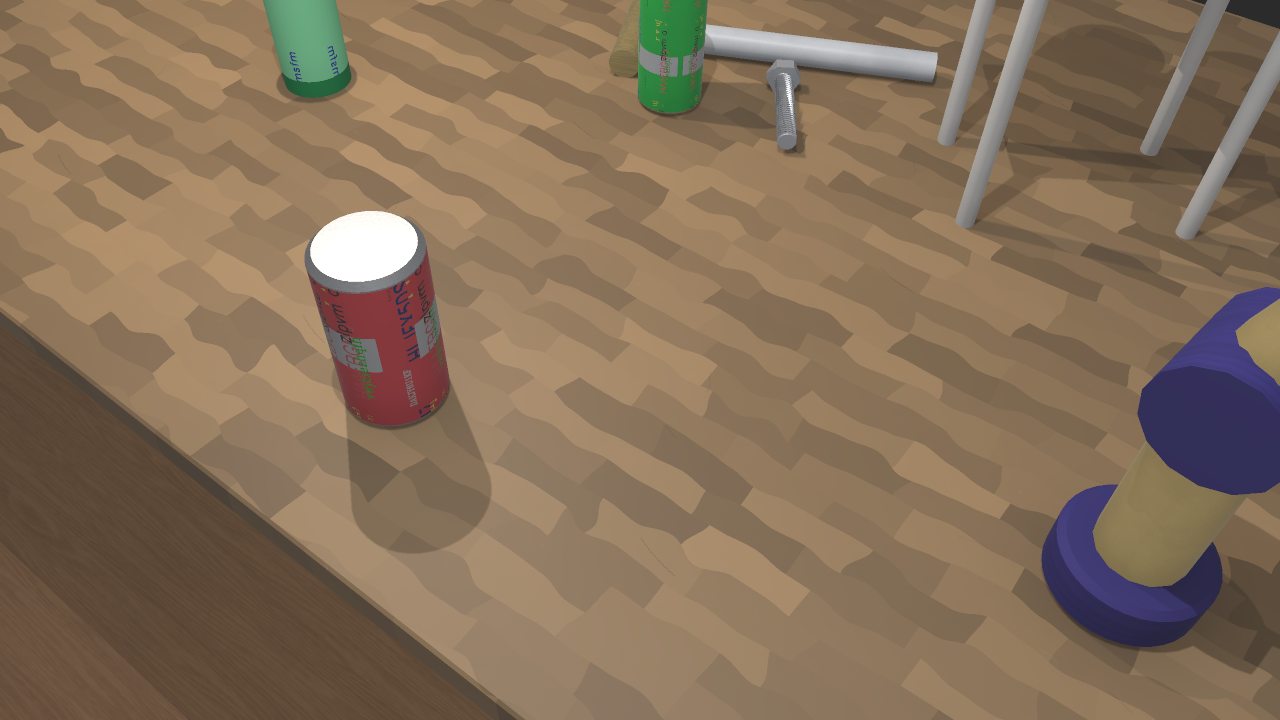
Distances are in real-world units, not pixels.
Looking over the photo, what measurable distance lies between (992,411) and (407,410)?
0.36 m

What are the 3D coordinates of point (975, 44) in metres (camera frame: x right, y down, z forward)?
(0.250, -0.235, 0.784)

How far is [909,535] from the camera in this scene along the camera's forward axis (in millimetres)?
603

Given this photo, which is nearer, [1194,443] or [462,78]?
[1194,443]

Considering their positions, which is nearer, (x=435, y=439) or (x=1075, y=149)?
(x=435, y=439)

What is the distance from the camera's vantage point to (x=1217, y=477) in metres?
0.46

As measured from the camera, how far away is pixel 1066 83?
0.92 metres

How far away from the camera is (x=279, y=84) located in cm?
89.1

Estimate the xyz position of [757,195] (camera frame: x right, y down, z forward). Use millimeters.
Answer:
(90, -126, 805)

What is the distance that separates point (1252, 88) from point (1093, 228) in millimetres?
140

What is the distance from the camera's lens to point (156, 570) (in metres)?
1.45

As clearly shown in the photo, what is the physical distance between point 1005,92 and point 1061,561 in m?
0.32

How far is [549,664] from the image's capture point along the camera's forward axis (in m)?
0.55

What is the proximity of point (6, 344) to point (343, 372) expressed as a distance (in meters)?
1.41

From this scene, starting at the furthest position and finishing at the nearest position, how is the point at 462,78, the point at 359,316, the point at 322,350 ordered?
the point at 462,78, the point at 322,350, the point at 359,316

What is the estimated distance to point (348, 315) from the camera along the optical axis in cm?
57.3

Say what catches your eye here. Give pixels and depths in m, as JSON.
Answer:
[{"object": "bolt", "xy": [783, 90], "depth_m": 0.867}]

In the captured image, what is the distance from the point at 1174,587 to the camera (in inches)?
21.41
